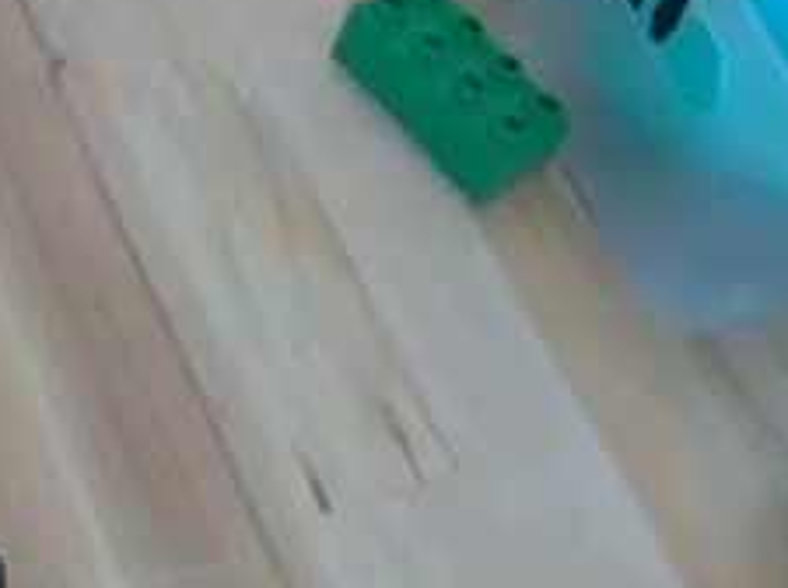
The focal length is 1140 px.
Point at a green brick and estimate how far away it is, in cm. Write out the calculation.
Pixel: (425, 57)
Edges: (372, 1), (533, 172)
Size in pixels = √((533 − 372)² + (172 − 1)²) = 235 px
True size ≈ 6.5 cm
Distance from the camera = focal length × true size ÷ size in pixels = 1140 × 6.5 ÷ 235 = 31.5 cm
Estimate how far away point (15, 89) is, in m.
0.29
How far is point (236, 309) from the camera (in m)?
0.28
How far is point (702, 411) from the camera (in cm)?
31.2
